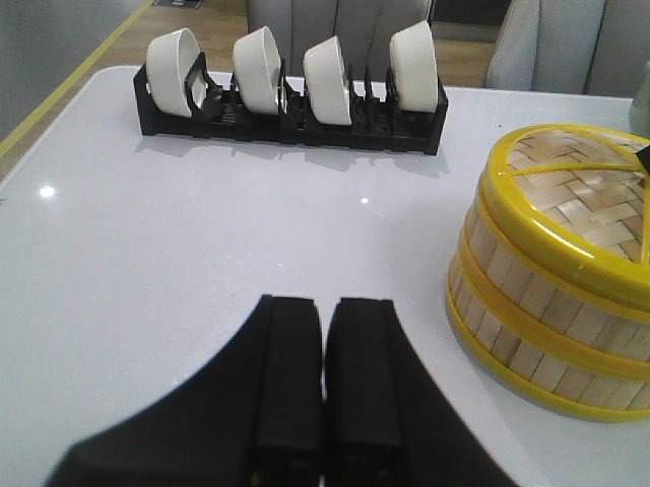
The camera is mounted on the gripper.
What's the range from the camera to the spot at pixel [164, 245]? [inches] Tell me briefly.
Close to 20.1 inches.
Out of the spot at pixel [198, 146] and the spot at pixel [462, 431], which is closer in? Tell me briefly.
That's the spot at pixel [462, 431].
If I'm looking through this camera, how far away is the spot at pixel [400, 408]? [inches] Tell me briefly.
About 3.1 inches from the camera.
Is the spot at pixel [364, 428] farther from the camera than the spot at pixel [387, 276]? (Y/N)
N
Distance, the spot at pixel [387, 276] to the spot at pixel [537, 217]? [inches] Tell me briefly.
~7.3 inches
How far does the camera sit from the spot at pixel [537, 217]? [inches] Tell me briefly.
13.6 inches or so.
Work out how far the spot at pixel [164, 245] is from the spot at pixel [364, 428]. [inches] Tell me briefly.
Roughly 18.4 inches in a straight line.
What's the spatial distance between the spot at pixel [462, 431] and the spot at pixel [198, 146]? [inches] Tell me briefly.
~24.8 inches
